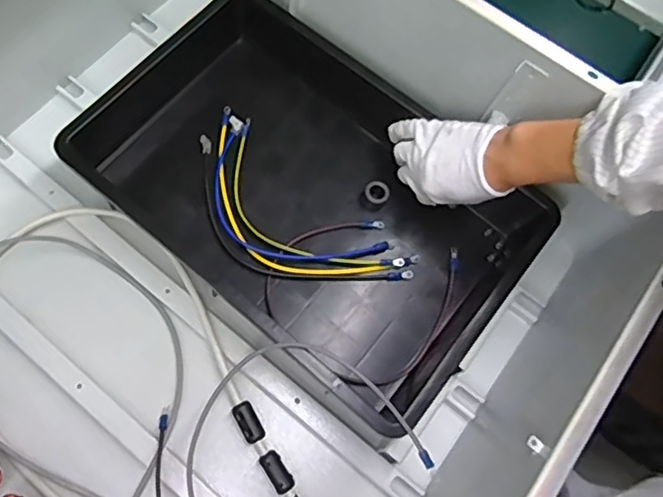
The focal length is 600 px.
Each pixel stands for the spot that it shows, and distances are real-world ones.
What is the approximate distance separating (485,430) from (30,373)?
45.2 cm

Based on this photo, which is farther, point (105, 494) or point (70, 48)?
point (70, 48)

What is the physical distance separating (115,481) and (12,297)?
214mm

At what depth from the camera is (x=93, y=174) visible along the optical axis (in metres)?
0.567

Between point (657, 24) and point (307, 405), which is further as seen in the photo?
point (657, 24)

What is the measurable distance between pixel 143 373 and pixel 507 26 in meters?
0.473

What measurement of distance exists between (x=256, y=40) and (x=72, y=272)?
347mm

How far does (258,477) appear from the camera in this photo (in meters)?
0.580

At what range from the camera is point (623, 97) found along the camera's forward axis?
1.555 feet

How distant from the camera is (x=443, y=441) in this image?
0.609m

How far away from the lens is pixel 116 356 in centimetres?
59.7

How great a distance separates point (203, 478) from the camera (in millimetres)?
572

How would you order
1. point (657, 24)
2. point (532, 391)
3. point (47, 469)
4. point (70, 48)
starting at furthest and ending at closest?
point (657, 24) → point (70, 48) → point (532, 391) → point (47, 469)

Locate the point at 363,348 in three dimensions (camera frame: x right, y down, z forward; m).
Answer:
(0.029, 0.101, 0.626)

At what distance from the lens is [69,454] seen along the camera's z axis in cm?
55.8

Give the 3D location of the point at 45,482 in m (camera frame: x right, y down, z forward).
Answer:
(-0.270, 0.220, 0.549)

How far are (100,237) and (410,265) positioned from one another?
33.4 centimetres

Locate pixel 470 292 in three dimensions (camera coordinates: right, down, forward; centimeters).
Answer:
(14.4, 4.6, 67.0)

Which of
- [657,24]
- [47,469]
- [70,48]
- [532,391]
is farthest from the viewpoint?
[657,24]

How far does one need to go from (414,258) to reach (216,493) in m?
0.310

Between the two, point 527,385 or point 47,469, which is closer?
point 47,469

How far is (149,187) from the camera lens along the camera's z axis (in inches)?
24.80

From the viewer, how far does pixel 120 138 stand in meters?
0.649
